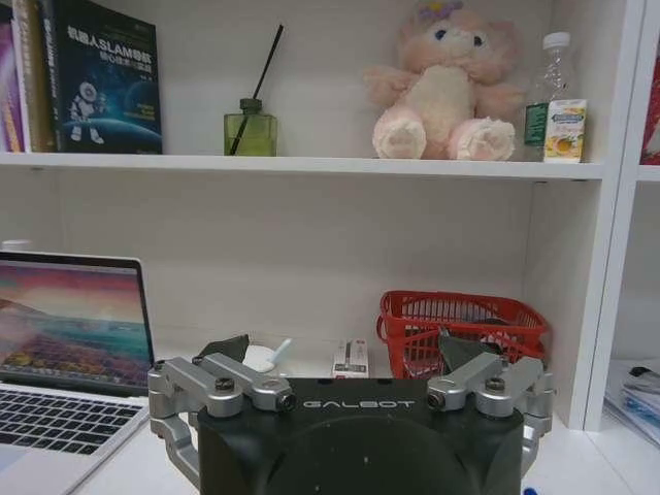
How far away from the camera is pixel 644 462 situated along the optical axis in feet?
1.537

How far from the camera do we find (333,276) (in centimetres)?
79.3

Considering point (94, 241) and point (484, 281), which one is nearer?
point (484, 281)

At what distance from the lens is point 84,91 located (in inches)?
25.94

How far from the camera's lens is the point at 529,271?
27.96 inches

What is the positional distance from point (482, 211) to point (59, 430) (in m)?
0.715

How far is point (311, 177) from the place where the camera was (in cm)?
76.6

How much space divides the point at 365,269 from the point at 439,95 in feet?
1.107

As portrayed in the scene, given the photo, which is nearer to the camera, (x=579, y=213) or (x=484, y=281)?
(x=579, y=213)

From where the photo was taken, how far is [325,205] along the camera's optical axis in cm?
77.5

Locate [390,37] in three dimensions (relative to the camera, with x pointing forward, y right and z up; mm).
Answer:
(713, 117, 379)

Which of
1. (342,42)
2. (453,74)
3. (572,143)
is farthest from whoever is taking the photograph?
(342,42)

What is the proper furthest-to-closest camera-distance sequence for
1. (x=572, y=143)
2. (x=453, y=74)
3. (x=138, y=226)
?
(x=138, y=226) > (x=453, y=74) > (x=572, y=143)

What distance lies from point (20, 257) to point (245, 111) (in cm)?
42.3

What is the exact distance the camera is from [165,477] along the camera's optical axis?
0.421m

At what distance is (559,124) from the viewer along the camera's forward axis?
0.506 m

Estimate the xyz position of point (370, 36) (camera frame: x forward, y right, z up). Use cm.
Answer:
(71.7, 8.2, 38.3)

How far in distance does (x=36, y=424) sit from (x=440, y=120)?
667 mm

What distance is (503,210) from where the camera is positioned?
727 mm

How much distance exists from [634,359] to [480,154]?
51.9 cm

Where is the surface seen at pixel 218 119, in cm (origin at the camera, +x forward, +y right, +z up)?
(78.2, -20.7, 25.6)

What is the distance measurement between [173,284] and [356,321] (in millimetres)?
391

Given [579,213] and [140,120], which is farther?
[140,120]
